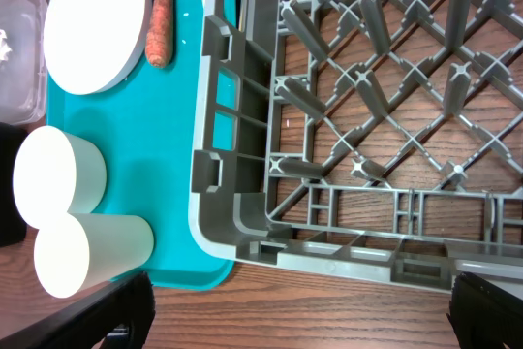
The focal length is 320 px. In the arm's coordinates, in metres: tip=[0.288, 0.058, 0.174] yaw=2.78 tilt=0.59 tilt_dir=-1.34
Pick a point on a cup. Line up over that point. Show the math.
Cup: at (86, 254)
Spot straight below the gripper: (375, 228)
Offset right in the image ≈ -0.239 m
Offset up in the image ≈ -0.029 m
Image right, in the arm's axes = (cos(yaw), sin(yaw)) = (cos(2.78), sin(2.78)) = (-0.935, 0.354)
Image up, in the arm's axes = (-sin(yaw), cos(yaw)) = (-0.354, -0.935)
Move = offset right × image right + offset up × image up = -0.239 × (-0.935, 0.354) + (-0.029) × (-0.354, -0.935) = (0.234, -0.057) m
New position = tip + move = (0.288, 0.058) + (0.234, -0.057) = (0.522, 0.001) m
Length of the move = √(0.234² + (-0.057)²) = 0.241 m
Lined up before the move (within 0.02 m)? 0.241 ≥ 0.02, so no
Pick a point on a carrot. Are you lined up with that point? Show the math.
Carrot: at (161, 34)
Spot straight below the gripper: (375, 228)
Offset right in the image ≈ -0.225 m
Offset up in the image ≈ 0.195 m
Image right, in the arm's axes = (cos(yaw), sin(yaw)) = (cos(2.78), sin(2.78)) = (-0.935, 0.354)
Image up, in the arm's axes = (-sin(yaw), cos(yaw)) = (-0.354, -0.935)
Move = offset right × image right + offset up × image up = -0.225 × (-0.935, 0.354) + 0.195 × (-0.354, -0.935) = (0.141, -0.262) m
New position = tip + move = (0.288, 0.058) + (0.141, -0.262) = (0.429, -0.204) m
Length of the move = √(0.141² + (-0.262)²) = 0.298 m
Lined up (within 0.02 m)? 0.298 ≥ 0.02, so no
